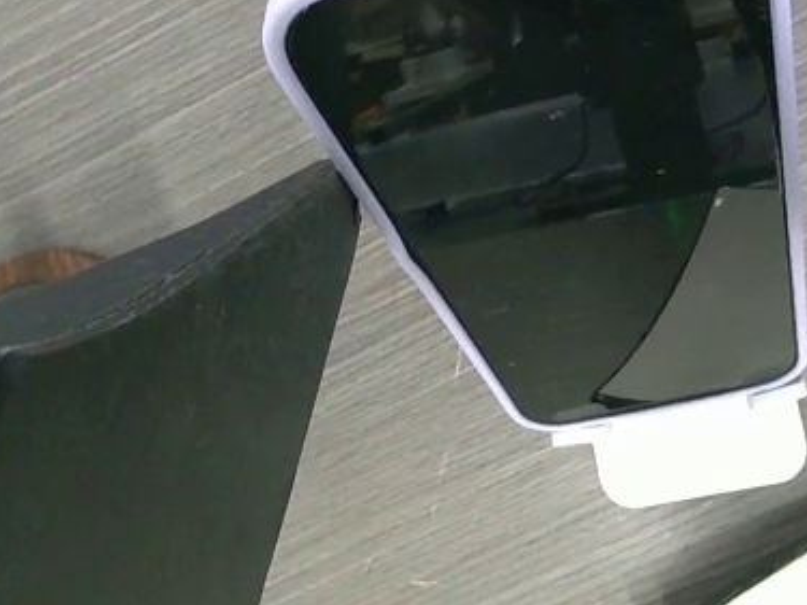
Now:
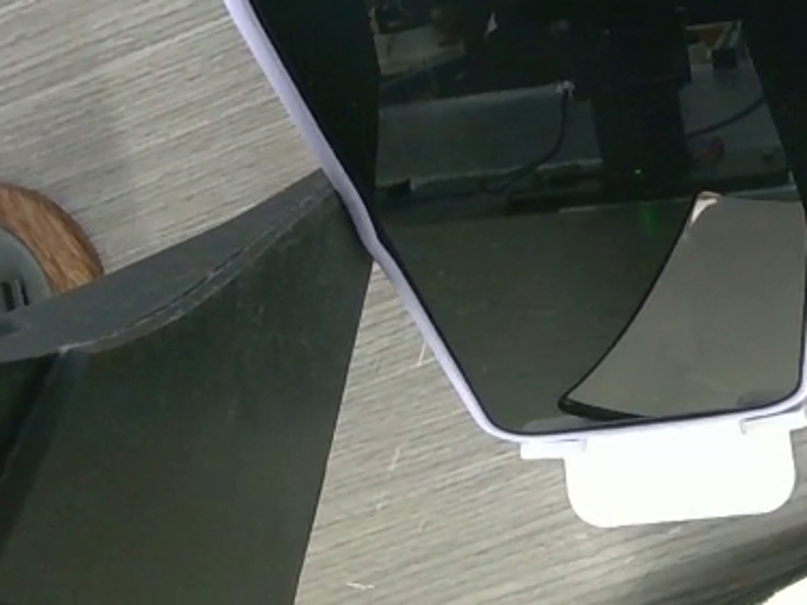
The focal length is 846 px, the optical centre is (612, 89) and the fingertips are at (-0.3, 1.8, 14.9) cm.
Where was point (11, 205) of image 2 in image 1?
[74, 268]
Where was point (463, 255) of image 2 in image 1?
[495, 264]
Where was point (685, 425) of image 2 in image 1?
[698, 404]
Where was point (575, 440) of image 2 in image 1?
[602, 425]
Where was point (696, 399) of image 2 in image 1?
[710, 380]
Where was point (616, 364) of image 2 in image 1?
[645, 354]
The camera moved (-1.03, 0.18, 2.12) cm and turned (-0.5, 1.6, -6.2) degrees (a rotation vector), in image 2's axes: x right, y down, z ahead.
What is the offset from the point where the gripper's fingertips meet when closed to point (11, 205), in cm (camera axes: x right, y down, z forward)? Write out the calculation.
In image 1: (74, 268)
Lens distortion: too large to triangulate
Estimated depth: about 26.9 cm
Right of the camera: about -19.4 cm
Down from the camera: about 3.7 cm
From the fingertips = (right, down, depth) - fingertips = (-19.4, 3.7, 26.9) - (-0.3, 1.8, 14.9) = (-19.1, 1.9, 12.0) cm
Is that point where the fingertips would close? no
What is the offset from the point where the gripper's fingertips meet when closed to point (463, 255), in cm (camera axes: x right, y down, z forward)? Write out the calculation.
In image 1: (495, 264)
Lens distortion: small
With the camera's turn undone = (495, 264) rotated by (0.5, -1.6, 6.2) degrees = (453, 242)
Parallax in y = 242 - 255 = -13 px
Pixels from centre = 242 - 89 = 153 px
Depth = (focal length * move down - pixels from centre * move ahead) / parallax = (846 * 0.18 - 153 * 2.12) / (-13) = (152.28 - 324.36) / (-13) = -172.08 / (-13) = 13.2 cm
Right of the camera = (x - centre x) * depth / focal length = (463 - 612) * 13.2 / 846 = -2.3 cm
Down from the camera = (y - centre y) * depth / focal length = (255 - 89) * 13.2 / 846 = 2.6 cm
From the fingertips = (right, down, depth) - fingertips = (-2.3, 2.6, 13.2) - (-0.3, 1.8, 14.9) = (-2.0, 0.8, -1.7) cm
Is that point where the fingertips would close? maybe
